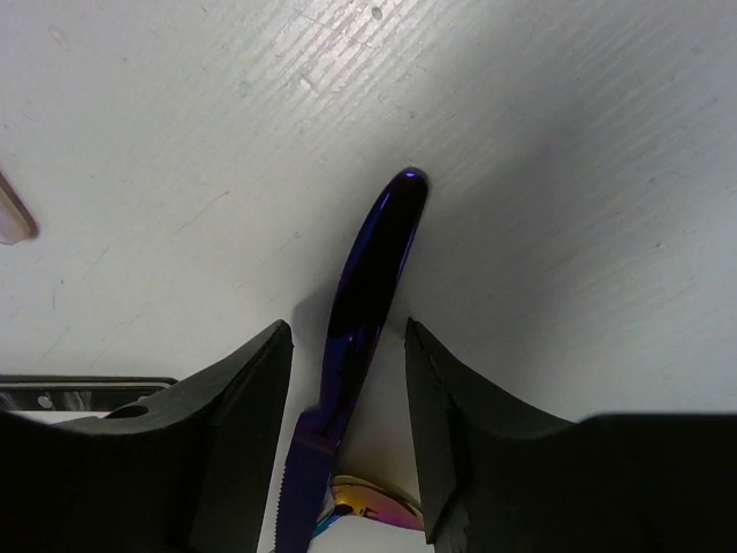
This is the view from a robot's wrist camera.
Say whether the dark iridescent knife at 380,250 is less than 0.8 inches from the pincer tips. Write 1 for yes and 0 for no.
0
